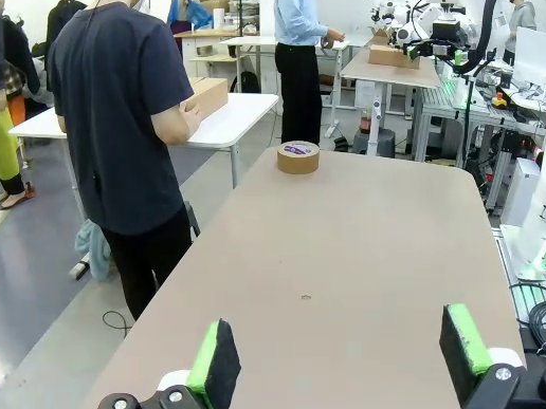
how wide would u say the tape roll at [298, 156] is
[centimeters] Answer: 10.8 centimeters
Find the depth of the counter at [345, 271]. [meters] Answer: 0.663 meters
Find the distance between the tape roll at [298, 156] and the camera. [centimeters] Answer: 94.9 centimeters
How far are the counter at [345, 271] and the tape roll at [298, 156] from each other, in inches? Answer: 15.1 inches
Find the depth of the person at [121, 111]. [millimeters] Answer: 815 millimeters
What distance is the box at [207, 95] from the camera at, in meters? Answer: 1.340 meters
